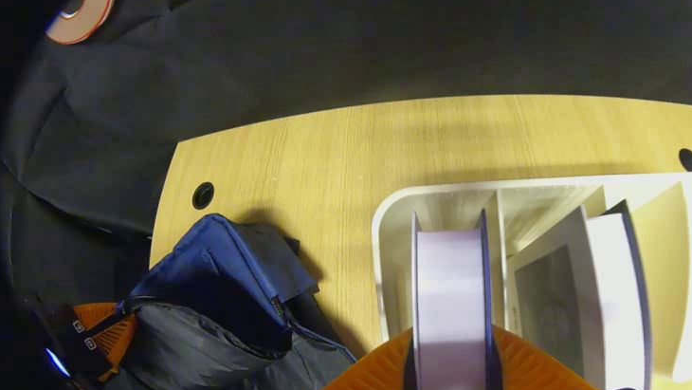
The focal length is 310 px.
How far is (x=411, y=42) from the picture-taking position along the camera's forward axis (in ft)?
0.970

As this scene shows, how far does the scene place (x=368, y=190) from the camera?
40.9 centimetres

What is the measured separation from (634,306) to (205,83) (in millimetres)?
491

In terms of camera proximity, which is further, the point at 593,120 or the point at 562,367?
the point at 593,120

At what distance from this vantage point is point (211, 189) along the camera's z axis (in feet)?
1.621

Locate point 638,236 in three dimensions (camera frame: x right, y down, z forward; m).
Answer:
(0.277, 0.046, 0.190)

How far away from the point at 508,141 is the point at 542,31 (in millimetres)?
189

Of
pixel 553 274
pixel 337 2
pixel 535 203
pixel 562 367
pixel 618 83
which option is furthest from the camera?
pixel 618 83

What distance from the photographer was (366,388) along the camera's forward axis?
0.291ft

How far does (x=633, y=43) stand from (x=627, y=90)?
0.528ft

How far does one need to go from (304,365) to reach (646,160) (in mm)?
598

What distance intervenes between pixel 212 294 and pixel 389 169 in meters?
0.291

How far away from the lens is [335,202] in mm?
416

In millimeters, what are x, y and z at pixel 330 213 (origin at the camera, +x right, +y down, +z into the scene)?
(-22, 28, 411)

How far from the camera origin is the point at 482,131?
395 mm

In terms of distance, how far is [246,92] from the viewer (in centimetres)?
40.0

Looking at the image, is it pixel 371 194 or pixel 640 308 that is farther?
pixel 371 194

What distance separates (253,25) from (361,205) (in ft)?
0.945

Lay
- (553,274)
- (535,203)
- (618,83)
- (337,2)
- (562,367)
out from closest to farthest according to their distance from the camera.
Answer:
(562,367) < (553,274) < (535,203) < (337,2) < (618,83)

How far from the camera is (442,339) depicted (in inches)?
4.37

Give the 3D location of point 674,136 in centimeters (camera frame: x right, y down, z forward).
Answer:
(54.4, -13.1, 28.0)

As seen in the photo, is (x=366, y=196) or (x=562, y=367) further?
(x=366, y=196)

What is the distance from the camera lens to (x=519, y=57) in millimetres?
293
